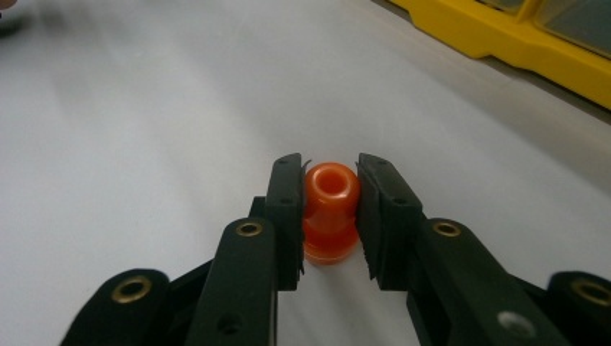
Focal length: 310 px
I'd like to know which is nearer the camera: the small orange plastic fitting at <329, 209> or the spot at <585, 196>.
small orange plastic fitting at <329, 209>
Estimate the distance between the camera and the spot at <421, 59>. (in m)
0.198
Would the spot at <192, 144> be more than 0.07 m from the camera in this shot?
yes
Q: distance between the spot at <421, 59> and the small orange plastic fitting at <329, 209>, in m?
0.148
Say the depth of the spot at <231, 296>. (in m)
0.052
